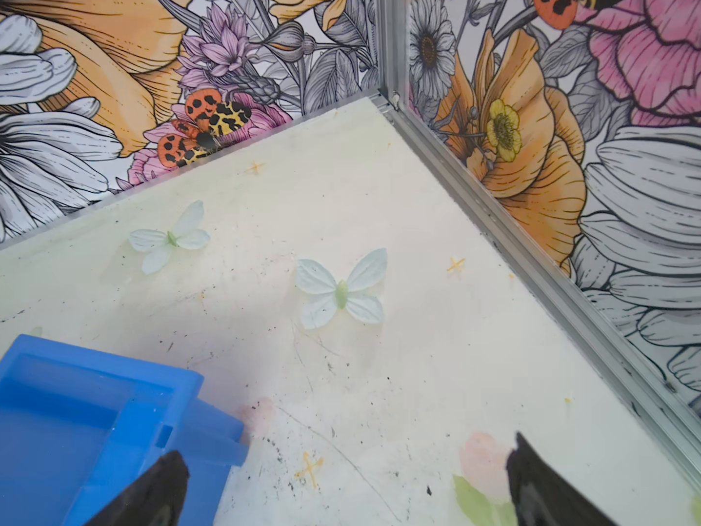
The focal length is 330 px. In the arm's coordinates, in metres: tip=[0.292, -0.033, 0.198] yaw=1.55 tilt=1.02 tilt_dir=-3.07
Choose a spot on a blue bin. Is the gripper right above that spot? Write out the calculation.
Blue bin: pixel (71, 419)
Spot straight below the gripper: (381, 484)
Error right in the picture: about -0.256 m
Error up in the picture: about 0.048 m
Picture right, in the arm's axes = (cos(yaw), sin(yaw)) = (cos(1.55), sin(1.55)) = (0.021, 1.000)
Picture up, in the arm's axes = (-sin(yaw), cos(yaw)) = (-1.000, 0.021)
Move = error right * picture right + error up * picture up = -0.256 * (0.021, 1.000) + 0.048 * (-1.000, 0.021) = (-0.053, -0.255) m
Goal = tip + move = (0.292, -0.033) + (-0.053, -0.255) = (0.239, -0.288) m
Distance to move = sqrt((-0.053)^2 + (-0.255)^2) = 0.260 m
Lined up (within 0.02 m)? 0.260 >= 0.02, so no
